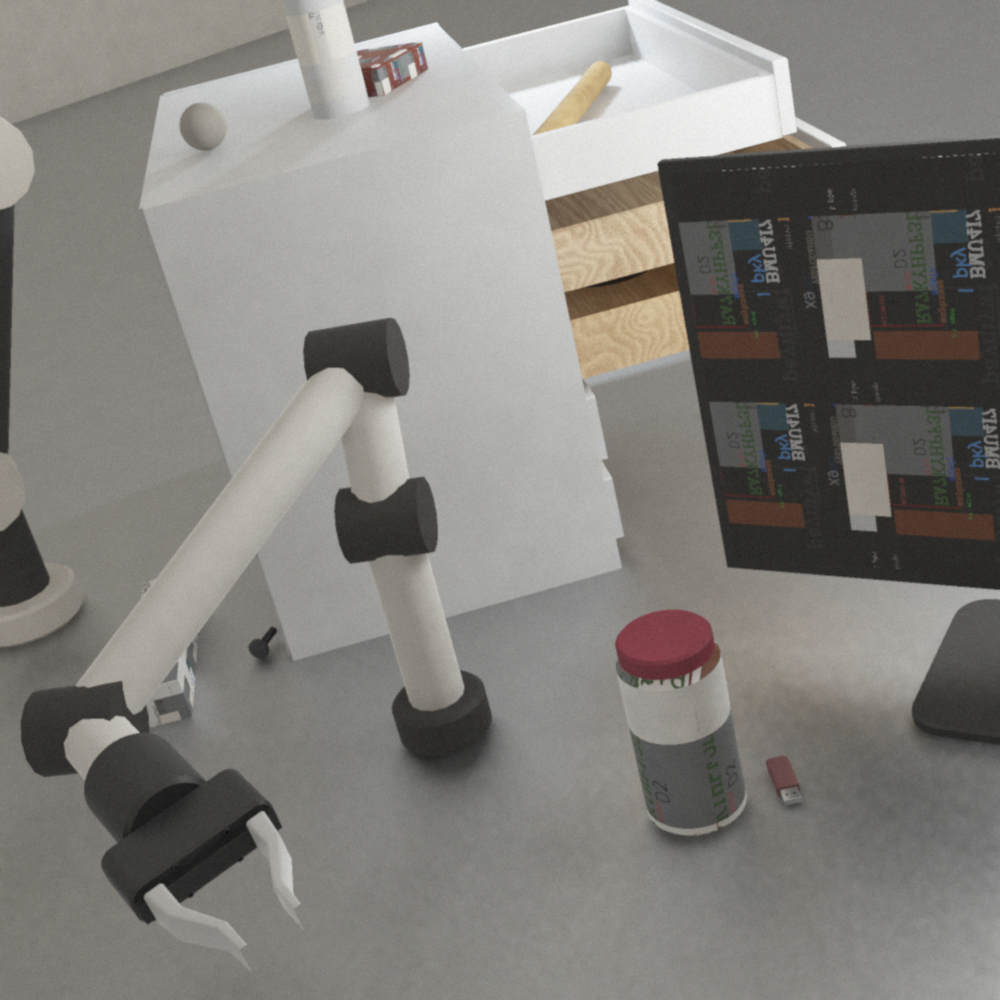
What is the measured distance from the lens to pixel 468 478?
4.296 ft

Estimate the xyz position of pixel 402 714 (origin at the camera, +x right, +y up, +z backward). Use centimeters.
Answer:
(-7.6, -16.8, -117.7)

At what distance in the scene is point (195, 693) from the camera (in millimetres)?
1342

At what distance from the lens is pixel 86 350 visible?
231.1 centimetres

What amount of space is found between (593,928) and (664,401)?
0.81 m

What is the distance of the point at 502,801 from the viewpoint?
1.11 metres

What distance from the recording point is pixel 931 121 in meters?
2.41

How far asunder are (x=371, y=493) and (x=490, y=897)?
297 millimetres

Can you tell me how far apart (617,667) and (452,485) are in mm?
352

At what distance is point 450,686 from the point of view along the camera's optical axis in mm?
1169

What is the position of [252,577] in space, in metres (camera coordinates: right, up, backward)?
(-0.249, -0.078, -1.517)

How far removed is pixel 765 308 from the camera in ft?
3.46

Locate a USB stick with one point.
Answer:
[784,779]

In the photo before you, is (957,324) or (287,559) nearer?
(957,324)

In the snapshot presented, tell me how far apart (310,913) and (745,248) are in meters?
0.55

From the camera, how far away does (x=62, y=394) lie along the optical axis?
2151 millimetres

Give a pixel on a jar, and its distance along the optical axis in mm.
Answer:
(680,722), 981 mm

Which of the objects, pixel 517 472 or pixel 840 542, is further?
pixel 517 472
